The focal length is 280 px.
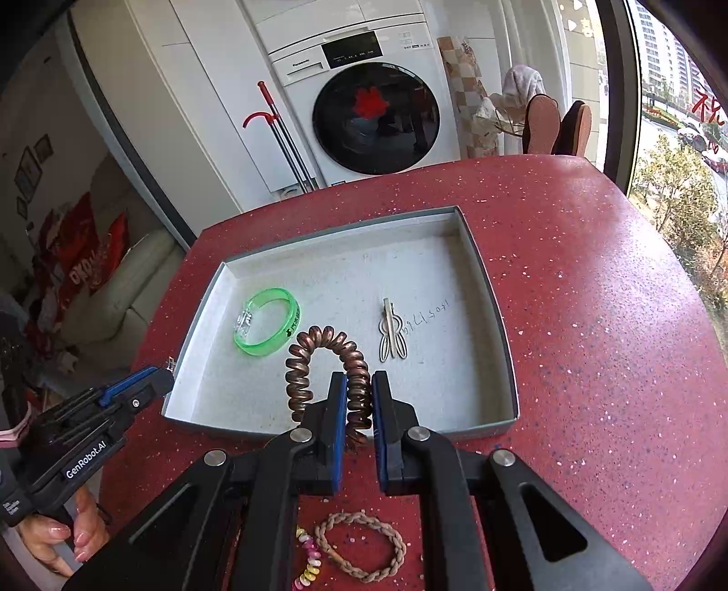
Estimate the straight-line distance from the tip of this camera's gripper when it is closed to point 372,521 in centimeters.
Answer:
10.1

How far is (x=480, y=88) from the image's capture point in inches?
30.90

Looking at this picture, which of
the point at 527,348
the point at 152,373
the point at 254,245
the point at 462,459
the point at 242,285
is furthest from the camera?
the point at 254,245

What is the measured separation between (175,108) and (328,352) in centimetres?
94.8

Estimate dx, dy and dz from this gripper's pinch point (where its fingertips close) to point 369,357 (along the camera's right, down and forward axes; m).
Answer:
(0.010, 0.001, 0.092)

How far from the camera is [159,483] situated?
0.200m

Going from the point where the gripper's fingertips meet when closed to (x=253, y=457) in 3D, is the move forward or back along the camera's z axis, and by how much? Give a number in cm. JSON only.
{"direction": "back", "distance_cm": 6.1}

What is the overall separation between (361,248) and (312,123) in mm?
932

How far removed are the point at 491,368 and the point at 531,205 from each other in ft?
0.751

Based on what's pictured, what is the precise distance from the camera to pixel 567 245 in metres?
0.227

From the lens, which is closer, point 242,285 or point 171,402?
point 171,402

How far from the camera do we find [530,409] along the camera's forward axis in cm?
15.9

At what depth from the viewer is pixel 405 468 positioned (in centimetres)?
6.5

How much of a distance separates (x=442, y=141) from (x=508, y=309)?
106.8 cm

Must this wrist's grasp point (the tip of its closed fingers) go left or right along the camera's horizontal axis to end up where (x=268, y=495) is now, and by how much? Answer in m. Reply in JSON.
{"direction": "left", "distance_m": 0.021}

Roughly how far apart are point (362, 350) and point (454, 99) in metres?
1.164

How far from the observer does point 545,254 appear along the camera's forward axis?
23.0 centimetres

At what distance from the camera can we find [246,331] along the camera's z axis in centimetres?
28.3

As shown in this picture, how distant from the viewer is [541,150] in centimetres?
55.6

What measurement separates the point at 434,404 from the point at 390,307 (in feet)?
0.307

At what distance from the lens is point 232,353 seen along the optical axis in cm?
27.3

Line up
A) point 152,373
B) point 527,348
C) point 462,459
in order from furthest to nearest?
1. point 527,348
2. point 152,373
3. point 462,459

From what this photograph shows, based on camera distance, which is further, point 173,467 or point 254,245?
point 254,245

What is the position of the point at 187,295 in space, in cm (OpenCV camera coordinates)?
(-26.8, -2.4, 38.7)

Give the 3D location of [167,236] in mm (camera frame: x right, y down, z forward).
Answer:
(-818, -323, 984)

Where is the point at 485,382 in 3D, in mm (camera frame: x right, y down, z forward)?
(91, 51, 179)

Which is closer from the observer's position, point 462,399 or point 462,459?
point 462,459
